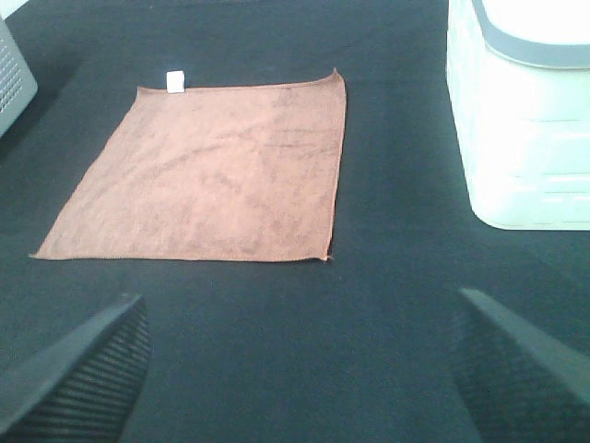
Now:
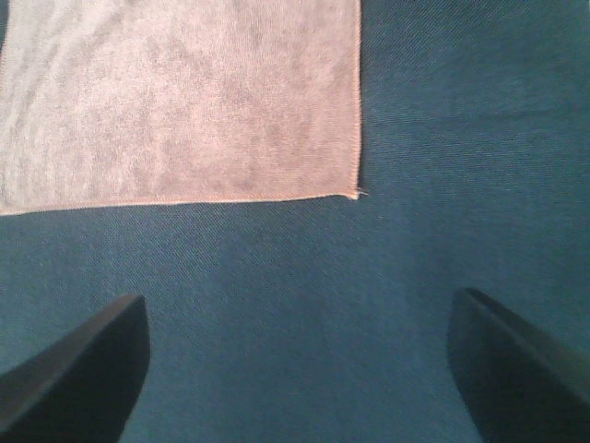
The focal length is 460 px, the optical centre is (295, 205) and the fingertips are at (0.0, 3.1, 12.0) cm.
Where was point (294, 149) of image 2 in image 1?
[288, 235]
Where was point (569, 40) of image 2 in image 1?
[454, 199]
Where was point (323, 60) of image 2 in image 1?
[313, 193]
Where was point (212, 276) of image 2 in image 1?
[210, 308]
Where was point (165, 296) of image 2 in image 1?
[170, 321]
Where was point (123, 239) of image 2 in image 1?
[147, 280]
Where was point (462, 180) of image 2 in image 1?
[395, 262]
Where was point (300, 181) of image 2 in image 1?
[288, 252]
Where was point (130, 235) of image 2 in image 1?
[153, 279]
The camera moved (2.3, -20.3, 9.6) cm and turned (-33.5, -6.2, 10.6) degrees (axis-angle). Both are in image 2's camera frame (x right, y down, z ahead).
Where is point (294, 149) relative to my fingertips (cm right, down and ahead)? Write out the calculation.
In image 1: (288, 235)
Lens distortion: small
Corrected for the turn = (288, 235) rotated by (33.5, 6.2, -10.6) degrees = (320, -61)
Parallax in y = -61 - 149 = -210 px
Pixels from centre = -61 - 205 = -266 px
Depth = (focal length · move down - pixels from centre · move ahead) / parallax = (460 · (-20.3) - (-266) · 9.6) / (-210) = (-9338 - (-2553.6)) / (-210) = -6784.4 / (-210) = 32.3 cm
Right of the camera = (x - centre x) · depth / focal length = (294 - 295) · 32.3 / 460 = -0.1 cm
Down from the camera = (y - centre y) · depth / focal length = (149 - 205) · 32.3 / 460 = -3.9 cm
From the fingertips = (right, down, depth) - fingertips = (-0.1, -3.9, 32.3) - (0.0, 3.1, 12.0) = (-0.1, -7.0, 20.3) cm
Is that point where the fingertips would close? no
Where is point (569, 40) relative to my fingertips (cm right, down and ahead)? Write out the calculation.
In image 1: (454, 199)
Lens distortion: small
Corrected for the turn = (454, 199) rotated by (33.5, 6.2, -10.6) degrees = (525, -164)
Parallax in y = -164 - 40 = -204 px
Pixels from centre = -164 - 205 = -369 px
Depth = (focal length · move down - pixels from centre · move ahead) / parallax = (460 · (-20.3) - (-369) · 9.6) / (-204) = (-9338 - (-3542.4)) / (-204) = -5795.6 / (-204) = 28.4 cm
Right of the camera ≈ 16.7 cm
Down from the camera ≈ -10.1 cm
From the fingertips = (right, down, depth) - fingertips = (16.7, -10.1, 28.4) - (0.0, 3.1, 12.0) = (16.7, -13.2, 16.4) cm
Is that point where the fingertips would close? no
